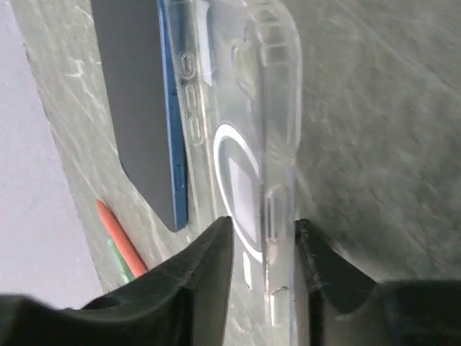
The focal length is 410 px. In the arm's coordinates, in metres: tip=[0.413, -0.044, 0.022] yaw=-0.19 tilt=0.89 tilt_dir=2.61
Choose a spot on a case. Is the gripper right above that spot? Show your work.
Case: at (232, 26)
Where the gripper would land: (267, 223)
Offset right in the picture ~ -0.021 m
Offset up in the picture ~ 0.065 m
Picture right, in the arm's axes = (cos(yaw), sin(yaw)) = (cos(-0.19), sin(-0.19)) = (0.982, -0.189)
Picture up, in the arm's axes = (-sin(yaw), cos(yaw)) = (0.189, 0.982)
Move = offset right * picture right + offset up * picture up = -0.021 * (0.982, -0.189) + 0.065 * (0.189, 0.982) = (-0.008, 0.068) m
Target = tip + move = (0.413, -0.044) + (-0.008, 0.068) = (0.405, 0.024) m
Length of the move = sqrt((-0.008)**2 + 0.068**2) = 0.068 m
Lined up (within 0.02 m)? 0.068 >= 0.02, so no
